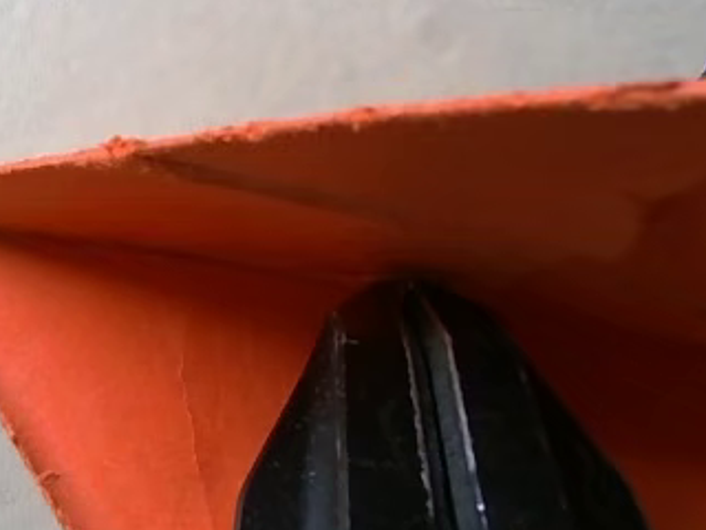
the spot at pixel x=373, y=206 vs the spot at pixel x=400, y=270 closest: The spot at pixel x=373, y=206
distant one of the spot at pixel x=623, y=237, the spot at pixel x=47, y=263: The spot at pixel x=47, y=263
the spot at pixel x=208, y=272 z distance from camera: 103 mm
farther object (the spot at pixel x=402, y=34 | the spot at pixel x=45, y=522): The spot at pixel x=402, y=34
the spot at pixel x=47, y=263–the spot at pixel x=623, y=237 distance: 66 mm
the spot at pixel x=373, y=206 / the spot at pixel x=208, y=272 distance: 39 mm
